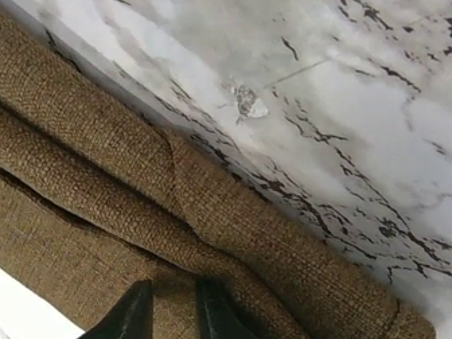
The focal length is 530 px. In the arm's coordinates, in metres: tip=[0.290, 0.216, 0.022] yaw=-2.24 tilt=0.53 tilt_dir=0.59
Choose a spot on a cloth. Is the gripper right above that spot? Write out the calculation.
Cloth: pixel (89, 201)
Going straight down, the gripper lands at: (174, 293)
Error right in the picture ~ -0.021 m
Error up in the picture ~ 0.028 m
Picture right, in the arm's axes = (cos(yaw), sin(yaw)) = (cos(-2.24), sin(-2.24)) = (-0.620, -0.784)
Picture up, in the arm's axes = (-sin(yaw), cos(yaw)) = (0.784, -0.620)
Move = error right * picture right + error up * picture up = -0.021 * (-0.620, -0.784) + 0.028 * (0.784, -0.620) = (0.035, -0.001) m
Target = tip + move = (0.290, 0.216) + (0.035, -0.001) = (0.325, 0.215) m
Length of the move = sqrt(0.035**2 + (-0.001)**2) = 0.035 m
Lined up (within 0.02 m)? 0.035 >= 0.02, so no
